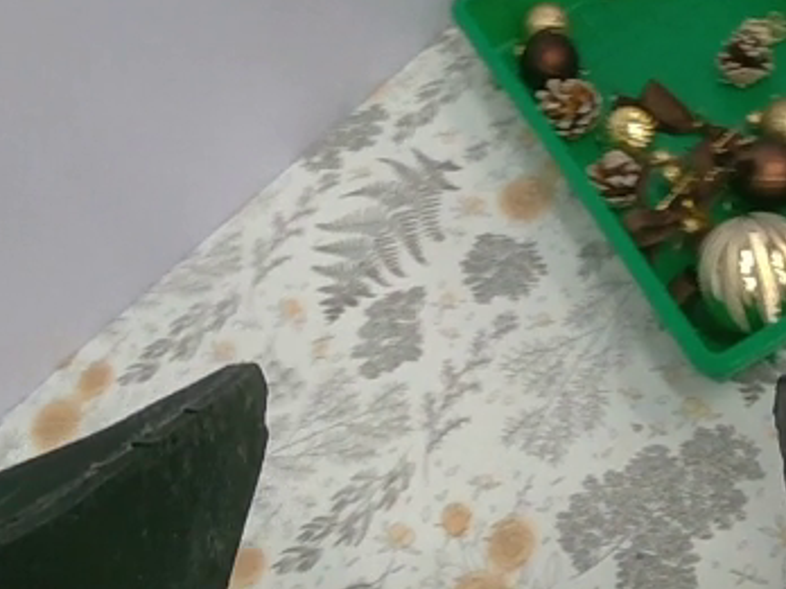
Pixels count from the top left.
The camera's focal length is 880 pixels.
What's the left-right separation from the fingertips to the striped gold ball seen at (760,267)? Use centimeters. right 13.6 centimeters
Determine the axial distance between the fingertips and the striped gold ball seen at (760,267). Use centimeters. 25.2 centimeters
